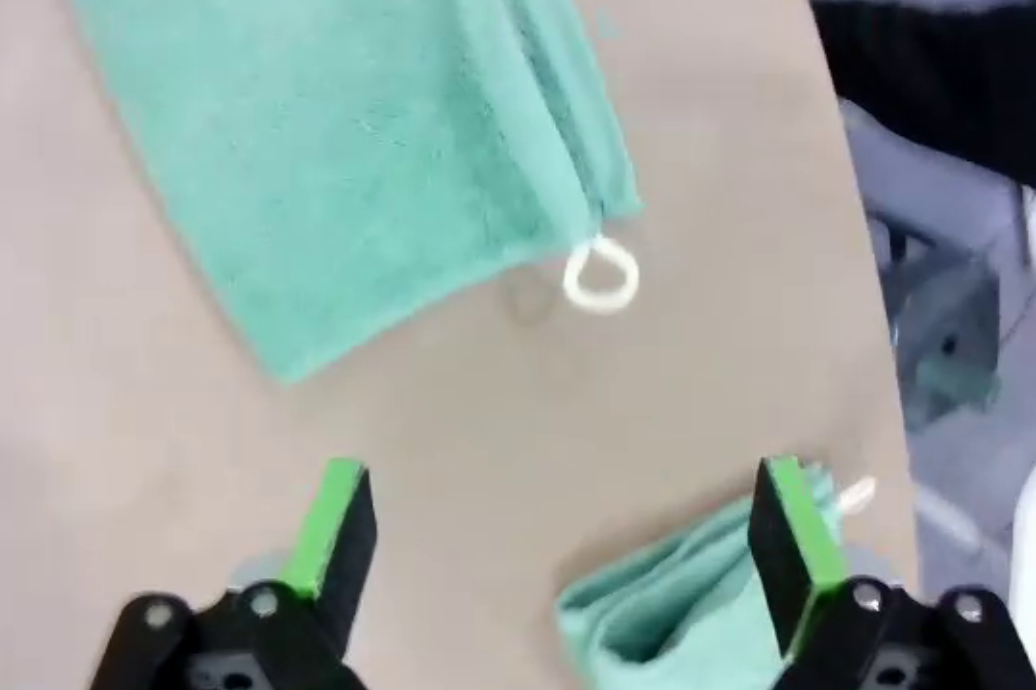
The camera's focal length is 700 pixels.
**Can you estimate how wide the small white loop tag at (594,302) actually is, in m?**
Around 0.034m

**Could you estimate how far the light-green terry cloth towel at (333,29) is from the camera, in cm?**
Around 24.8cm

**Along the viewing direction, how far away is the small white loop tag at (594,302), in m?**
Around 0.308m

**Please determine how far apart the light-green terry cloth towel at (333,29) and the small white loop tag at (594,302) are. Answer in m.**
Around 0.160m

